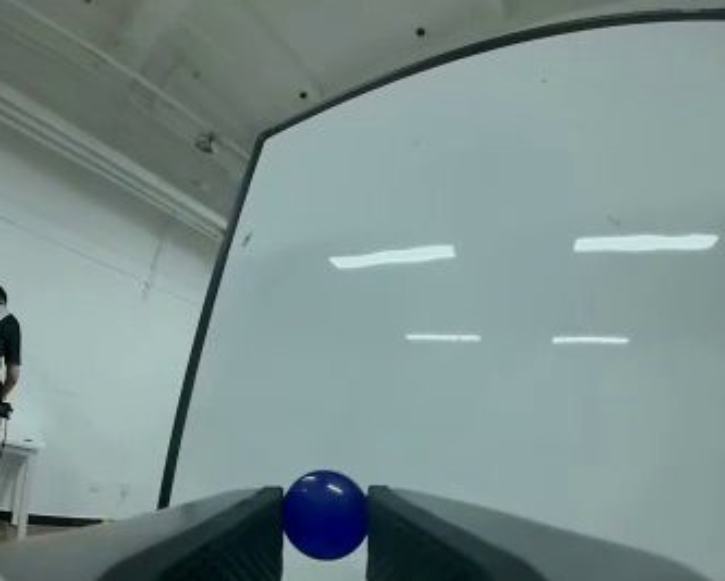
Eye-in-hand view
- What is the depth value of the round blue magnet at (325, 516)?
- 0.094 m.
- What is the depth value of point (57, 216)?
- 1.932 m.
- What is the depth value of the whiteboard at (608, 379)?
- 0.164 m.
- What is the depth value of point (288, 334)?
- 0.297 m.
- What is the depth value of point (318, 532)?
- 0.093 m.
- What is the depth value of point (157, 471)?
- 2.218 m.
